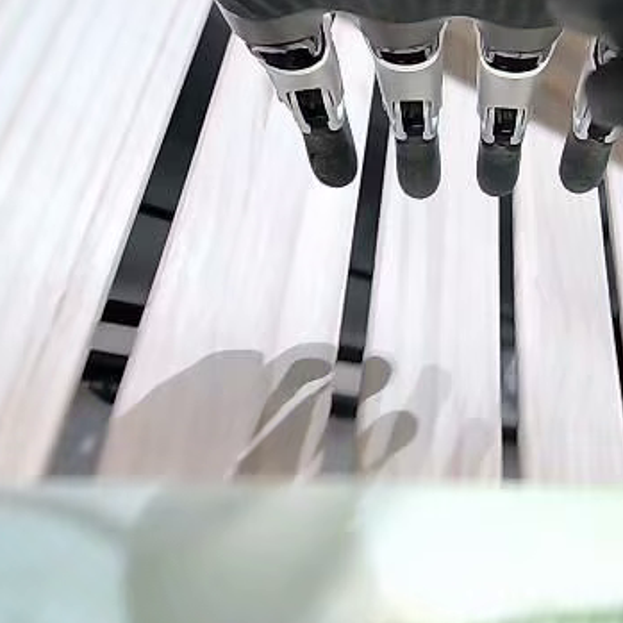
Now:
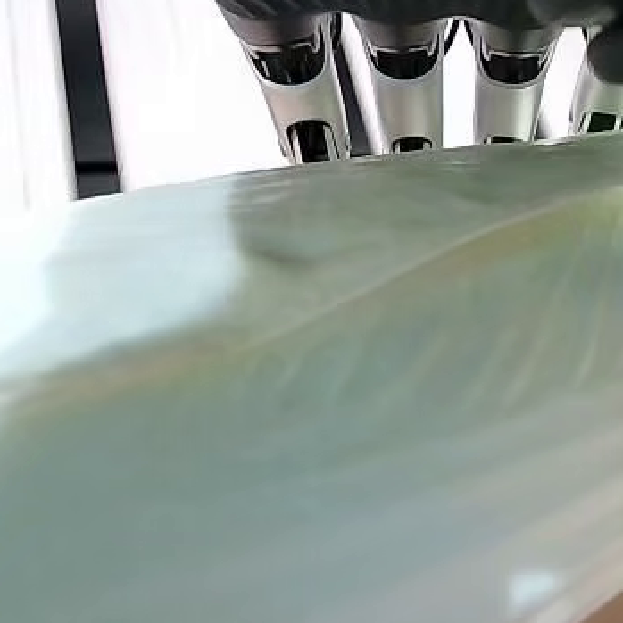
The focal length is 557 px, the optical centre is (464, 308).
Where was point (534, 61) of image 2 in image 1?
on the gripper
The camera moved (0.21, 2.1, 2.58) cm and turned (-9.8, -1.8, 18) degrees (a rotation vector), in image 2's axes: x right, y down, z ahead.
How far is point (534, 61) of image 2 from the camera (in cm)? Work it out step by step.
Same point in image 1: it moves with the camera, so can't triangulate
Estimated depth ≈ 13.9 cm
